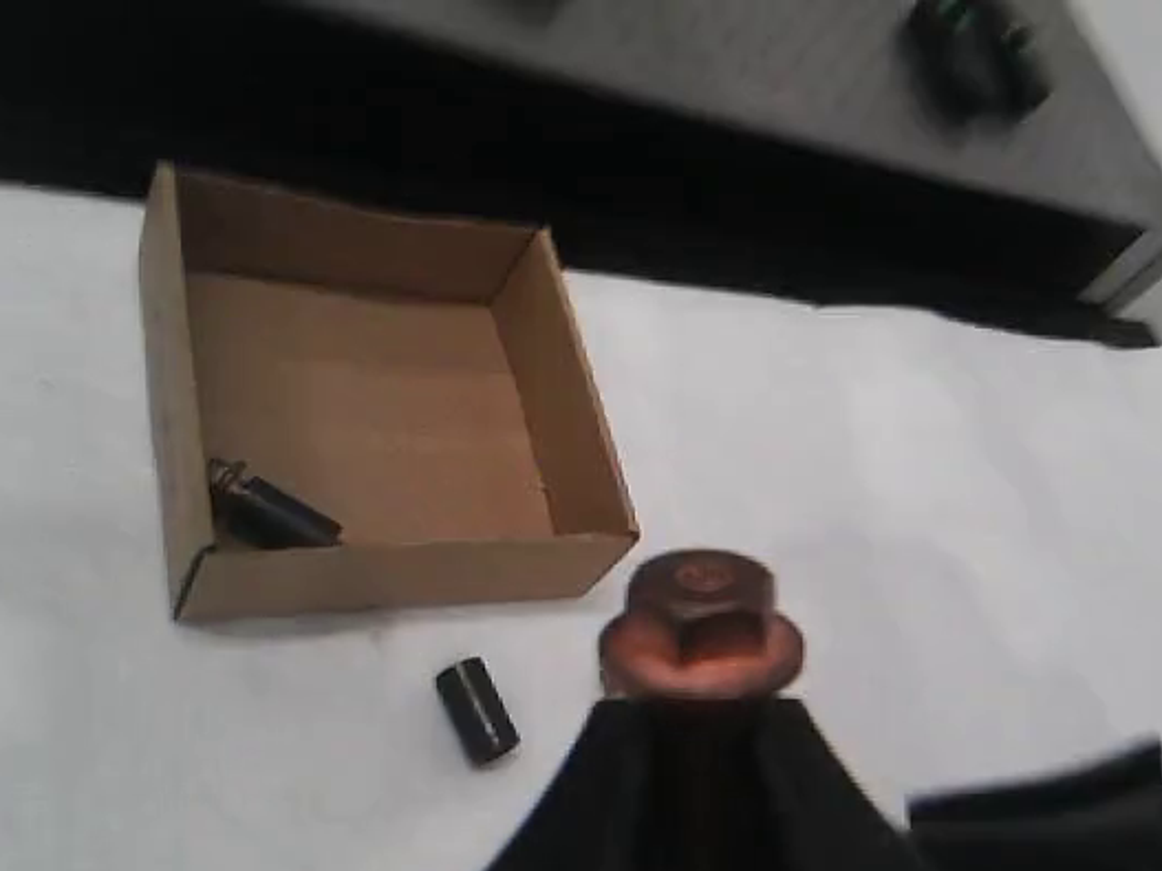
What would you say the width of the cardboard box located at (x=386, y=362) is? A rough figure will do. About 16 centimeters across.
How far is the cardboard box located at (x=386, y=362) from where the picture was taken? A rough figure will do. The depth is 44 centimeters.
